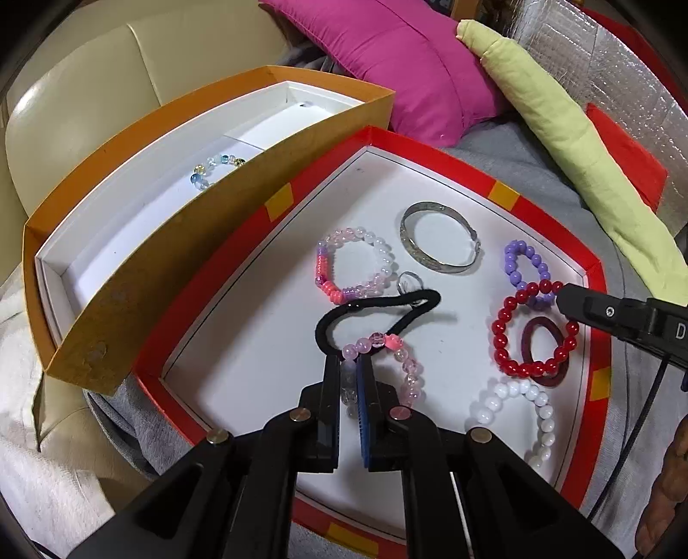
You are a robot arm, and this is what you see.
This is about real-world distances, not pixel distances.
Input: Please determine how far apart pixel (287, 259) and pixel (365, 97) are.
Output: 212 millimeters
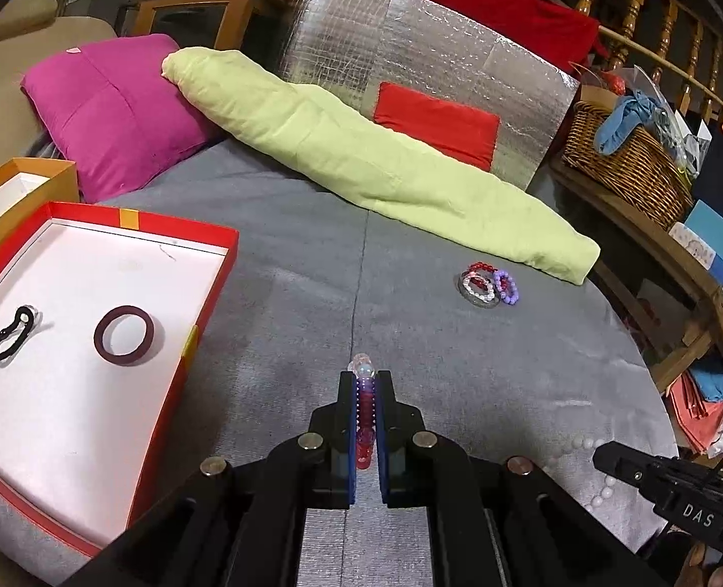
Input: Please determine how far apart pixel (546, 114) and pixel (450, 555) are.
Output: 1183 millimeters
